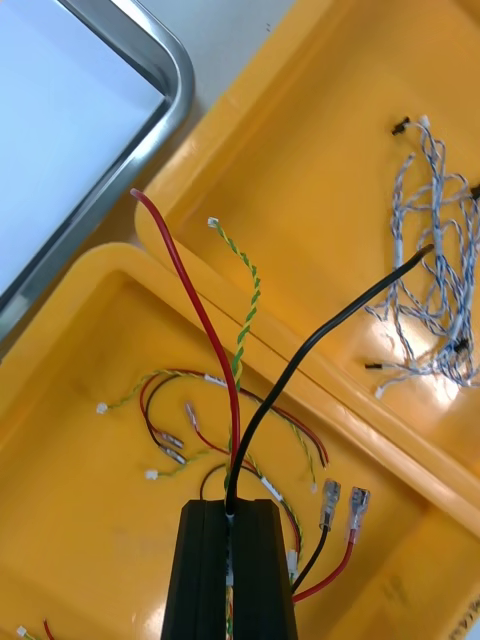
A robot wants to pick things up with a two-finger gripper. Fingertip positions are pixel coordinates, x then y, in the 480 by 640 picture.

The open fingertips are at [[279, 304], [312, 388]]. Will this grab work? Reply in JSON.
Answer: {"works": true}

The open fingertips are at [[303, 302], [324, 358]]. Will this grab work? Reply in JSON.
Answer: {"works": true}

